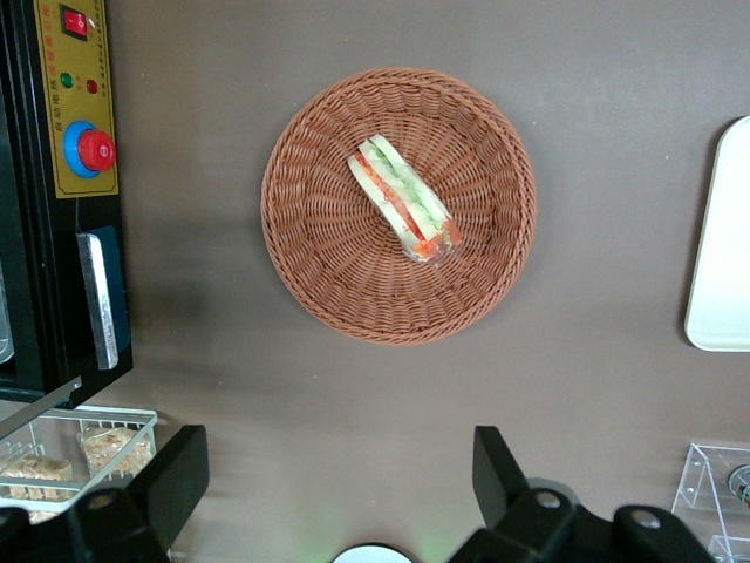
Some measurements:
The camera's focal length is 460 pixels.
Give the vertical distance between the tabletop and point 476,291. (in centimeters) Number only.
3.9
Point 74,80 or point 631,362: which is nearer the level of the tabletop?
point 631,362
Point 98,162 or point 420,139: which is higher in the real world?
point 98,162
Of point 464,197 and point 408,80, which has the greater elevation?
point 408,80
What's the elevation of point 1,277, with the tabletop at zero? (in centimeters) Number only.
14.7
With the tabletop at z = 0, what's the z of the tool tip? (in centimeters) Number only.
40.0
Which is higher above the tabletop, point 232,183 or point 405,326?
point 405,326
